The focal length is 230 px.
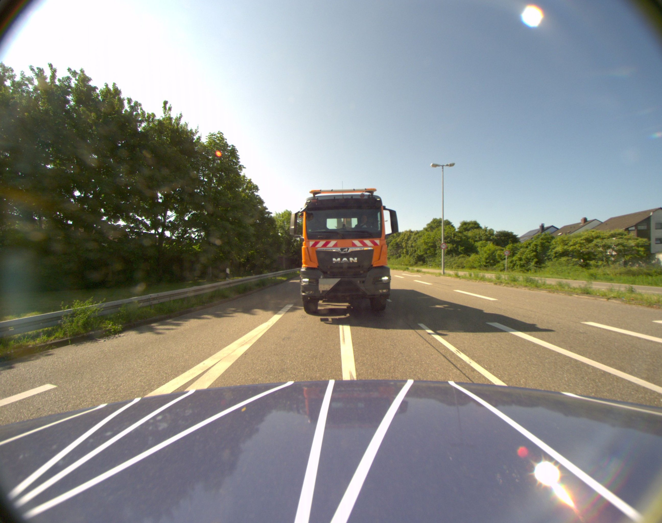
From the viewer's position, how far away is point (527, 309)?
739 centimetres

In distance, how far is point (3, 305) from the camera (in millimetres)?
9049

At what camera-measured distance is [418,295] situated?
431 inches

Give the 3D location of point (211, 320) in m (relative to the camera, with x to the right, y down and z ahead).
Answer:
(-3.74, 1.74, 7.19)

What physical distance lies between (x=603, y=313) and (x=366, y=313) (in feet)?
21.8

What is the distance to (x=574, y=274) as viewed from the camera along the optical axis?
73.1 ft

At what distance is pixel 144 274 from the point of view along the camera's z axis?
1632 centimetres

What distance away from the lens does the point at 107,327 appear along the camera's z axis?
19.2 feet

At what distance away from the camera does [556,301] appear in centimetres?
841

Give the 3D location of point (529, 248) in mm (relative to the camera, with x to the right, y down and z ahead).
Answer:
(25277, -2022, 29867)

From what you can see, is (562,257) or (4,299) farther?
(562,257)

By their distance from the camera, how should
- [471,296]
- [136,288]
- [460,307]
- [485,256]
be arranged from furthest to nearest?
1. [485,256]
2. [136,288]
3. [471,296]
4. [460,307]

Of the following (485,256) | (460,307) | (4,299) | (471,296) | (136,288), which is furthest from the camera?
(485,256)

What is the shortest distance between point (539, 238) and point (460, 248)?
17852 millimetres

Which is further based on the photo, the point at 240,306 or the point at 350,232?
the point at 240,306

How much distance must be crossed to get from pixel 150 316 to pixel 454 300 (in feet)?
35.0

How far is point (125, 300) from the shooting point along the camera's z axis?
10025 mm

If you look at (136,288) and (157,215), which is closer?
(157,215)

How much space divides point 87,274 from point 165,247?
14.6ft

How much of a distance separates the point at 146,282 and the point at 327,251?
1608 cm

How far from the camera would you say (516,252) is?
31.5 m

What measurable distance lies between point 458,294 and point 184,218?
1963 centimetres

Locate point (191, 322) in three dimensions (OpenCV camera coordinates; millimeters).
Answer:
(-4272, 1776, 7058)
